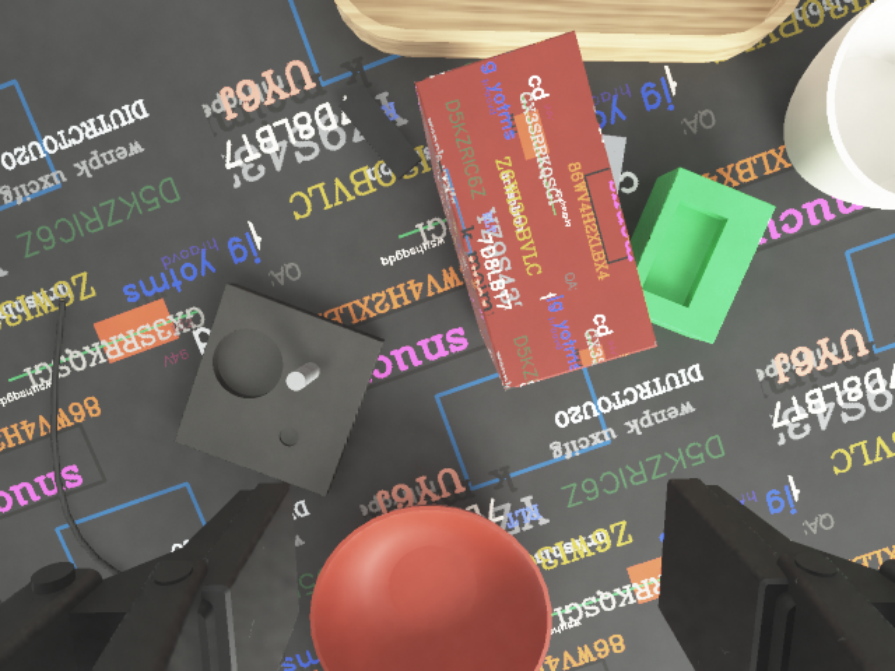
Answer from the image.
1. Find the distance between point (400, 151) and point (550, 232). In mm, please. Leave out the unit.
220
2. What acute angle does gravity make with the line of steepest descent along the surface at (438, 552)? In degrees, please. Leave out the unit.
90
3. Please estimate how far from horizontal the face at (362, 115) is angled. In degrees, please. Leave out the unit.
0
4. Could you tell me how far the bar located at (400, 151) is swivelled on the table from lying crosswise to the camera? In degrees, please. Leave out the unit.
50
